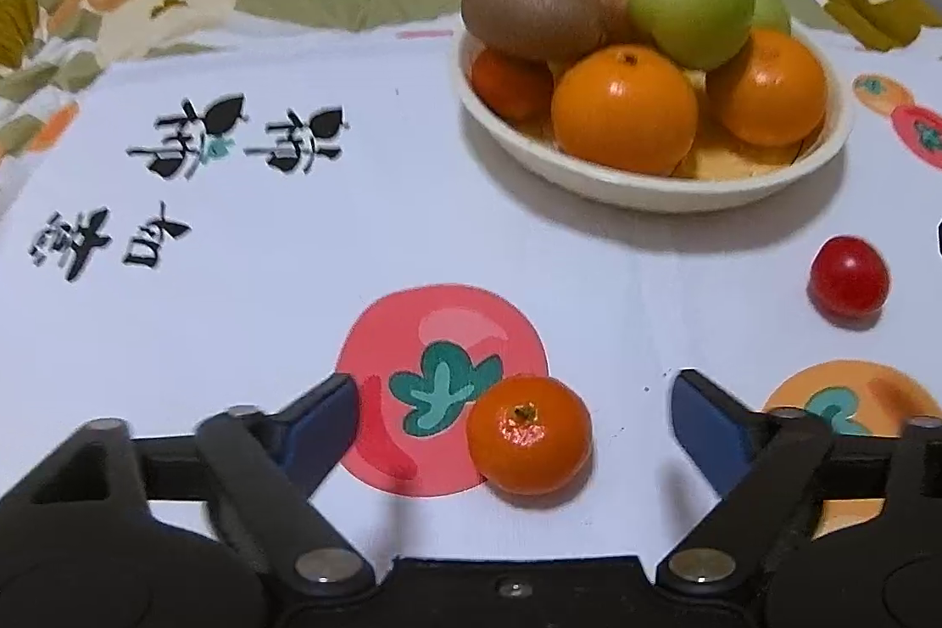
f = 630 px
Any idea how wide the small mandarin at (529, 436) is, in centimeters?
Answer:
3.7 cm
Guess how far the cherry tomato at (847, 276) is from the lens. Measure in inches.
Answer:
8.6 in
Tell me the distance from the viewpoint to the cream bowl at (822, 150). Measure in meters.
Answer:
0.245 m
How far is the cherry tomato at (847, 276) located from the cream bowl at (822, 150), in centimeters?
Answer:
5.8 cm
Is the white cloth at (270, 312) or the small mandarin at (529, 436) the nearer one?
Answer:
the small mandarin
